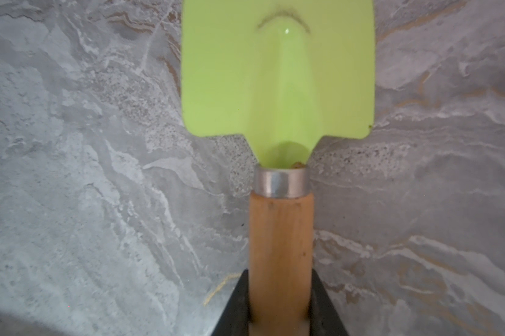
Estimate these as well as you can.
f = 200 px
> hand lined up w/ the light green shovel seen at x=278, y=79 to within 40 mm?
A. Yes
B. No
B
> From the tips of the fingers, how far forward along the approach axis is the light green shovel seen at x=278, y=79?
13 mm
